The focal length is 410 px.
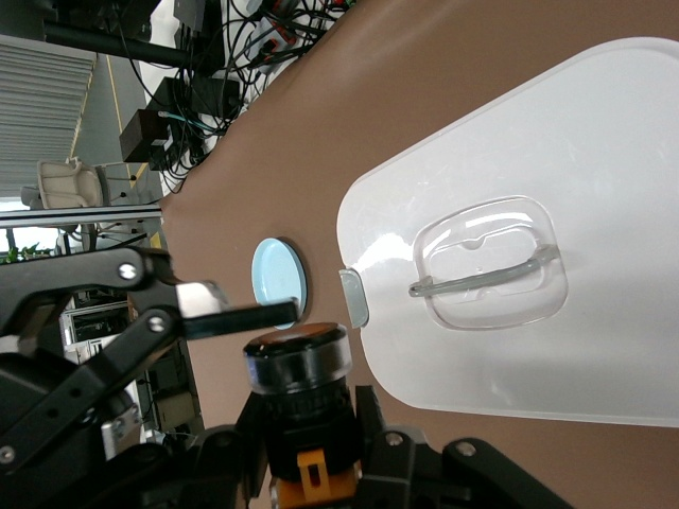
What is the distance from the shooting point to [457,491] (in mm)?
101

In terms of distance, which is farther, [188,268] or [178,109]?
[188,268]

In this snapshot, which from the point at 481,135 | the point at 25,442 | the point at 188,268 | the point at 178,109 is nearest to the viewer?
the point at 25,442

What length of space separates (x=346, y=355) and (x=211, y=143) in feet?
3.214

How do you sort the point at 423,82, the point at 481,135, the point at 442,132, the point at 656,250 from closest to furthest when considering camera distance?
1. the point at 656,250
2. the point at 481,135
3. the point at 442,132
4. the point at 423,82

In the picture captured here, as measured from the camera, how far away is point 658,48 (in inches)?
8.97

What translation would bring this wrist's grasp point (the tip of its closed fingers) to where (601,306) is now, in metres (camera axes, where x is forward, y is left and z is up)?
(0.099, -0.178, 0.027)

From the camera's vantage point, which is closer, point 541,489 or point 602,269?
point 541,489

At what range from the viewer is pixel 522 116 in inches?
11.18

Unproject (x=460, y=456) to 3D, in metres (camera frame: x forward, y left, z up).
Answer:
(0.105, -0.031, -0.052)

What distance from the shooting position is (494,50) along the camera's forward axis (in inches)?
17.57

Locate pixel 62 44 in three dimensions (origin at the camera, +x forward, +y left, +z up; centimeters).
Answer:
(80.6, 55.5, 42.1)

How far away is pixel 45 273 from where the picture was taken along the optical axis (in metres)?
0.122

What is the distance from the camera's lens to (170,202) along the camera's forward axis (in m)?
1.256

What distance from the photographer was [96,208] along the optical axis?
121.8cm

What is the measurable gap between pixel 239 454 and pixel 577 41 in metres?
0.455

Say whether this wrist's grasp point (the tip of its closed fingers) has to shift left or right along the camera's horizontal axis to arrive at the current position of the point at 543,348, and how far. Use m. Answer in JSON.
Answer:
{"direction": "right", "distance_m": 0.157}

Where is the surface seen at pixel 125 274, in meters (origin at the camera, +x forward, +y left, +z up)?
(0.125, 0.066, -0.005)

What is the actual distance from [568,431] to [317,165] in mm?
515

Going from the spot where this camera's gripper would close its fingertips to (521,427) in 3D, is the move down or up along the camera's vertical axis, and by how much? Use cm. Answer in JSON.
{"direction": "down", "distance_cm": 14.0}

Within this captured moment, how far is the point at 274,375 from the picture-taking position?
0.123 metres

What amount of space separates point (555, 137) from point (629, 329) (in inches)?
5.15

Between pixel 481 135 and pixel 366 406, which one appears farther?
pixel 481 135

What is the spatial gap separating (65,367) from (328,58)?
0.627 meters

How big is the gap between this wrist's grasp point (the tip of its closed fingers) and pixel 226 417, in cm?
112.2

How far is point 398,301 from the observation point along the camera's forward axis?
0.394 m

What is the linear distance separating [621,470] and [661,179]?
0.322 metres
